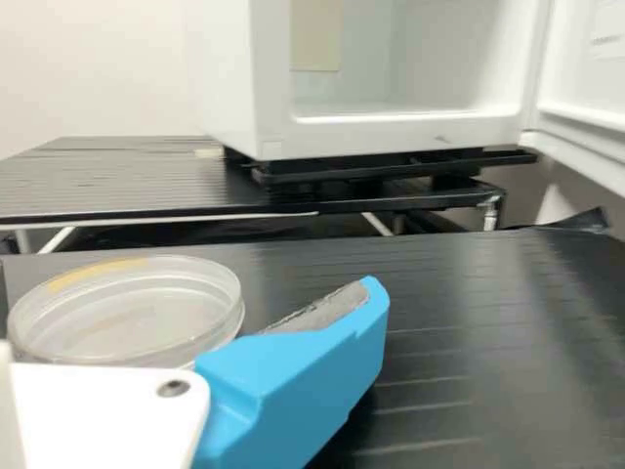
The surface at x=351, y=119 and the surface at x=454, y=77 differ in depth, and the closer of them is the surface at x=351, y=119.
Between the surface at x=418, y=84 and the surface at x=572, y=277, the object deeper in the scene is the surface at x=418, y=84.
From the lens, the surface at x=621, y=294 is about 241 millimeters away.
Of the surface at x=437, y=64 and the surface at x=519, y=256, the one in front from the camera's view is the surface at x=519, y=256.
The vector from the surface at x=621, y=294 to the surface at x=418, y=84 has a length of 478 millimeters.
